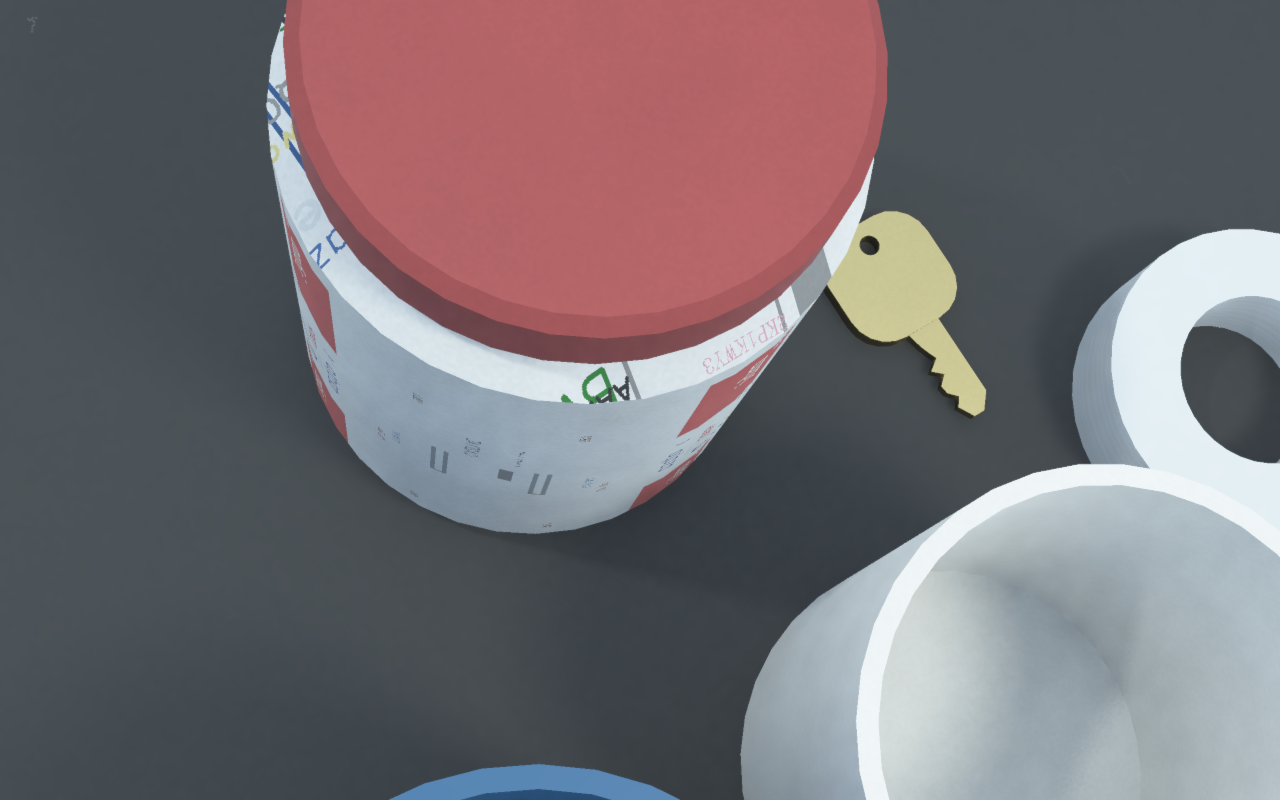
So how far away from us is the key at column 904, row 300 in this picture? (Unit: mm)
327 mm
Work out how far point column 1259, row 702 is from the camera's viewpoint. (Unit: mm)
265 mm
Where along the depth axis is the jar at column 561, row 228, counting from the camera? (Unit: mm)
200 mm
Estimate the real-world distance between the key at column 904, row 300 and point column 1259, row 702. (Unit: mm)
101 mm
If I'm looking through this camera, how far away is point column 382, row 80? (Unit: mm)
201 mm
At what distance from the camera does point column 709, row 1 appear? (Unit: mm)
210 mm
